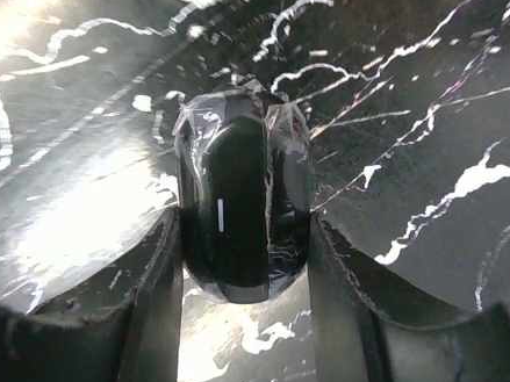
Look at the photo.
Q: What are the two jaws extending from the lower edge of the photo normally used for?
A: They are normally used for grasping and holding objects.
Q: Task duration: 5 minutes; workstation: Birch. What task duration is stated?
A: The stated task duration is 5 minutes.
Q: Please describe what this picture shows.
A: A gripper holds a rounded, glossy black object in clear plastic wrapping above a shiny black marble-patterned surface with white veins.
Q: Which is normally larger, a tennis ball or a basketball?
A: A basketball is normally larger than a tennis ball.
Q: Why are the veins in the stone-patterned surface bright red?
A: They are white, not red.
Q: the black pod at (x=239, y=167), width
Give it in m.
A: 0.039 m or so.
